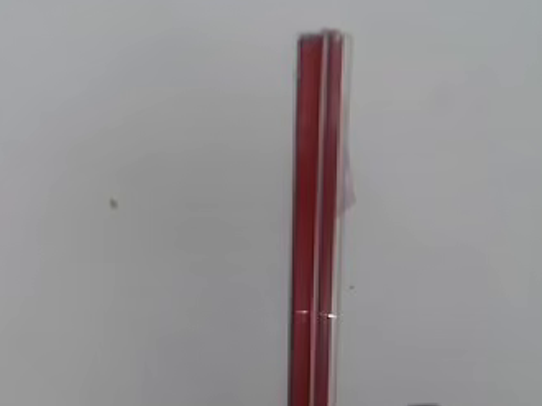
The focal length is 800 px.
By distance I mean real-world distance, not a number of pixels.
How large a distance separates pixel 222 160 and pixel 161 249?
0.090 feet

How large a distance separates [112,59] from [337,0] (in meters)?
0.055

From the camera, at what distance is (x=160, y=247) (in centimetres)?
20.2

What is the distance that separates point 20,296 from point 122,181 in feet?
0.134

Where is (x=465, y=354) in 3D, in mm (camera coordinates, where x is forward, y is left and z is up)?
(215, -50, -40)

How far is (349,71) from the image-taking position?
7.77 inches

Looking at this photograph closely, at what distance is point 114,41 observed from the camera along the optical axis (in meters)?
0.191

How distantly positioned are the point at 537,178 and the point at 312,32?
0.217 ft

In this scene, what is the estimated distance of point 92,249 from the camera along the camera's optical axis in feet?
0.658

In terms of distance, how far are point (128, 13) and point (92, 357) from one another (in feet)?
0.289

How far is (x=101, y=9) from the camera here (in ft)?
0.621

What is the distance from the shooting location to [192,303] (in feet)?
0.675

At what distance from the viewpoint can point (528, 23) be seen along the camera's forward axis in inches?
7.84

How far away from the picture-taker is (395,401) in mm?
216

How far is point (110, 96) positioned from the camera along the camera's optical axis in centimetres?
19.3

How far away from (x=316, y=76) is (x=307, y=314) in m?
0.060

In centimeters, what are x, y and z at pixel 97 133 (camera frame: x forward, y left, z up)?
(19.5, 4.3, 1.7)

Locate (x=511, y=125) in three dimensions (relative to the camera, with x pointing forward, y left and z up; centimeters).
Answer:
(20.4, -5.7, 1.8)
